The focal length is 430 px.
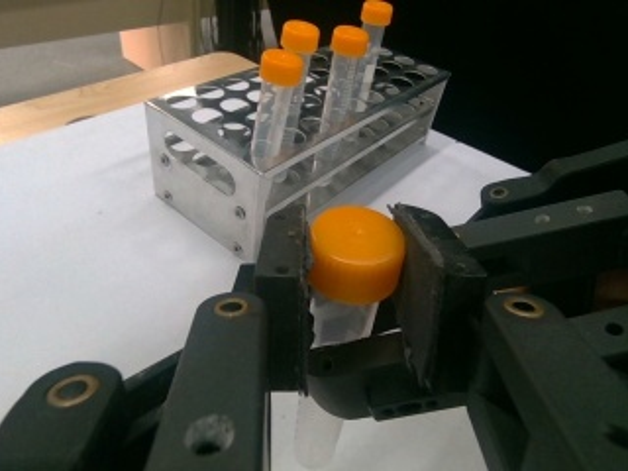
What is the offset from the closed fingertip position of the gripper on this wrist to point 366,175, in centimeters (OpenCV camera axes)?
(3.5, -5.1, 23.8)

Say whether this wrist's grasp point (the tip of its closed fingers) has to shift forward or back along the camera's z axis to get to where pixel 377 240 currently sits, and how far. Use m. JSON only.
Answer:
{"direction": "back", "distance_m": 0.018}

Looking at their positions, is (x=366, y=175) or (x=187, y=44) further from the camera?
(x=187, y=44)

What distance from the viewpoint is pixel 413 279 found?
8.9 centimetres

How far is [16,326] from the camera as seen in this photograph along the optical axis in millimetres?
219

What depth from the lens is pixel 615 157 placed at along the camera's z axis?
0.381 ft

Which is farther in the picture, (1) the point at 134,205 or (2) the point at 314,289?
(1) the point at 134,205

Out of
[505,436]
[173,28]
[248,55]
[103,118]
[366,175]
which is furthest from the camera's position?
[173,28]

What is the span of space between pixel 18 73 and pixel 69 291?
210.9 centimetres

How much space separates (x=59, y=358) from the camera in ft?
0.690

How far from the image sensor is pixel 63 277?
0.808 ft

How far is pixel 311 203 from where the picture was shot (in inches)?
11.55

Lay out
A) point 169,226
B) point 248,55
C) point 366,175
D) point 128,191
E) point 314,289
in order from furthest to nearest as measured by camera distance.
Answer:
1. point 248,55
2. point 366,175
3. point 128,191
4. point 169,226
5. point 314,289

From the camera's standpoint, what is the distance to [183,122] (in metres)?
0.251

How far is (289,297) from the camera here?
7.6 centimetres

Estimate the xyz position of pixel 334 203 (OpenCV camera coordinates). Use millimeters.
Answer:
(16, -25, 335)

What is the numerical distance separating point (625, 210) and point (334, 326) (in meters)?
0.078

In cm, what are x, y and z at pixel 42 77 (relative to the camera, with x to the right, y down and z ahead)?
(-119.5, -69.5, 183.5)

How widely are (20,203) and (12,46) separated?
52.28 inches

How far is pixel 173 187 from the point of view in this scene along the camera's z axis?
291 millimetres

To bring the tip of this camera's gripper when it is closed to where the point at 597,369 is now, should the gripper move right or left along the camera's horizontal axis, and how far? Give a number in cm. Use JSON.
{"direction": "right", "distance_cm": 3.0}

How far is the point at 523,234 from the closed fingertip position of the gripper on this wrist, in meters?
0.049

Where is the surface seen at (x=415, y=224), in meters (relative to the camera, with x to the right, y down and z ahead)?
(0.022, -0.002, 0.095)

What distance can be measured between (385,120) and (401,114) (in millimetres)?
27

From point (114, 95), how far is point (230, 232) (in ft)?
0.931

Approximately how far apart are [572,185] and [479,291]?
2.66 inches

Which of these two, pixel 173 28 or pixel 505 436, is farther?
pixel 173 28
